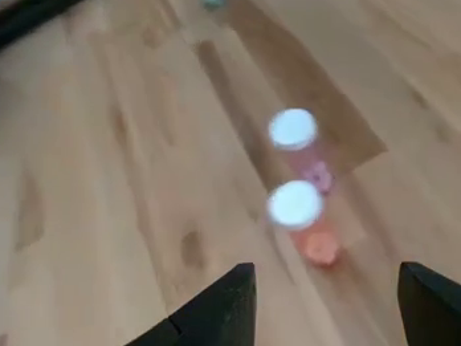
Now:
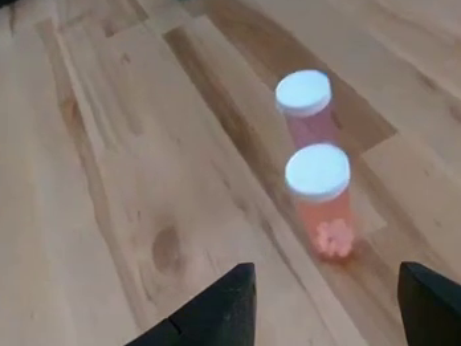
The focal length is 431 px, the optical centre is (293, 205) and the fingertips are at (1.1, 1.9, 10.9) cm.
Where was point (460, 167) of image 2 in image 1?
[436, 185]
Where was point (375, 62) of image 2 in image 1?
[375, 77]
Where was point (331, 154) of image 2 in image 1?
[306, 191]
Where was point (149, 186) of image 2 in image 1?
[180, 194]
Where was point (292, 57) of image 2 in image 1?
[302, 70]
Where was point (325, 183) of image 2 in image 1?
[301, 215]
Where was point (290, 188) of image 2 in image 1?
[275, 218]
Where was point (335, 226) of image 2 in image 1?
[322, 237]
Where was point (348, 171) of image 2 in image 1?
[319, 205]
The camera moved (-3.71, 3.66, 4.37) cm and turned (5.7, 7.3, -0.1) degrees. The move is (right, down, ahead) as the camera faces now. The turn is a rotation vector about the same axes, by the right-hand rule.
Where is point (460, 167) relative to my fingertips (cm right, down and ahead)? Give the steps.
Match in image 1: (436, 185)
Lens distortion: small
With the camera's turn undone = (436, 185) rotated by (-5.7, -7.3, 0.1) degrees = (377, 228)
Shift in x = 377 - 460 = -83 px
Pixels from centre = 377 - 293 = 84 px
Depth = (focal length × move right - pixels from centre × move ahead) / shift = (431 × (-3.71) - 84 × 4.37) / (-83) = (-1599.01 - 367.08) / (-83) = -1966.09 / (-83) = 23.7 cm
Right of the camera = (x - centre x) × depth / focal length = (460 - 293) × 23.7 / 431 = 9.2 cm
Down from the camera = (y - centre y) × depth / focal length = (167 - 205) × 23.7 / 431 = -2.1 cm
From the fingertips = (right, down, depth) - fingertips = (9.2, -2.1, 23.7) - (1.1, 1.9, 10.9) = (8.1, -4.0, 12.8) cm
Would closing now pinch that exact spot? no
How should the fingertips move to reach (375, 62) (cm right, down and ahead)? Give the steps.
Match in image 1: (375, 77)
Lens distortion: small
With the camera's turn undone = (375, 77) rotated by (-5.7, -7.3, 0.1) degrees = (318, 124)
Shift in y = 124 - 62 = 62 px
Pixels from centre = 124 - 205 = -81 px
Depth = (focal length × move down - pixels from centre × move ahead) / shift = (431 × 3.66 - (-81) × 4.37) / 62 = (1577.46 - (-353.97)) / 62 = 1931.43 / 62 = 31.2 cm
Right of the camera = (x - centre x) × depth / focal length = (375 - 293) × 31.2 / 431 = 5.9 cm
Down from the camera = (y - centre y) × depth / focal length = (62 - 205) × 31.2 / 431 = -10.4 cm
From the fingertips = (right, down, depth) - fingertips = (5.9, -10.4, 31.2) - (1.1, 1.9, 10.9) = (4.8, -12.3, 20.3) cm
Would closing now pinch that exact spot? no
